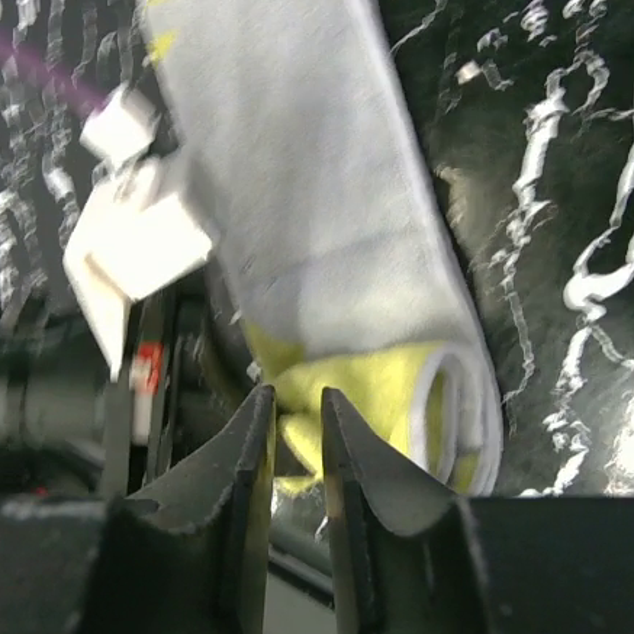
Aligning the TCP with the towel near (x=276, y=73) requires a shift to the left.
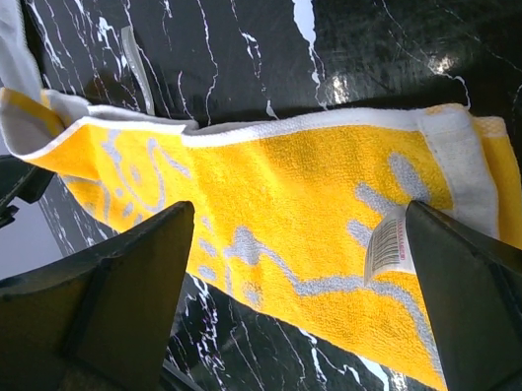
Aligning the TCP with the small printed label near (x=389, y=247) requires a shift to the right.
